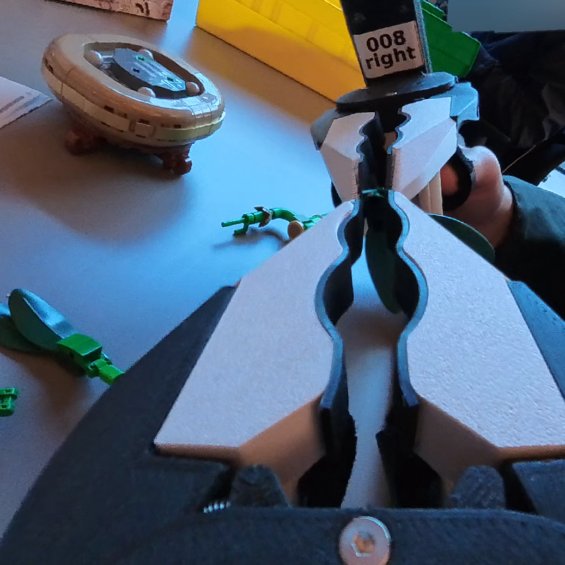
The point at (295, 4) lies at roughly 0.49 m from the camera.
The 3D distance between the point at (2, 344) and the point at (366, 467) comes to 0.16 m.
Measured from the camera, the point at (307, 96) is 0.53 m away.
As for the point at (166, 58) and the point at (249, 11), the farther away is the point at (249, 11).
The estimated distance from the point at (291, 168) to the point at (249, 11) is 0.25 m.
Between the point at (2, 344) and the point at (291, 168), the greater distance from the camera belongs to the point at (291, 168).
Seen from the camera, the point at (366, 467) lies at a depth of 0.21 m.
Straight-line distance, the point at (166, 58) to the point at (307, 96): 0.25 m.
